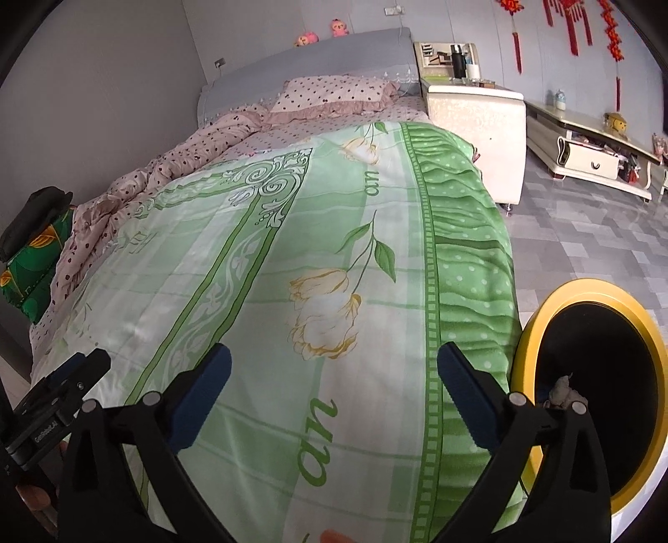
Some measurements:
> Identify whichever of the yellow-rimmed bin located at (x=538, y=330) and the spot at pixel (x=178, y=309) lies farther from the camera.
The spot at pixel (x=178, y=309).
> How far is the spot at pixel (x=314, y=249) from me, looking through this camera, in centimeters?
31.8 cm.
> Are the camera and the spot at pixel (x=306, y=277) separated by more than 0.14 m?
Yes.
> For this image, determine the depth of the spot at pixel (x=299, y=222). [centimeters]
37.7 cm.
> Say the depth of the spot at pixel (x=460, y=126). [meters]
0.883 m.
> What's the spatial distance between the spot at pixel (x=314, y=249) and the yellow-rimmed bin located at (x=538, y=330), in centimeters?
26.8 cm.
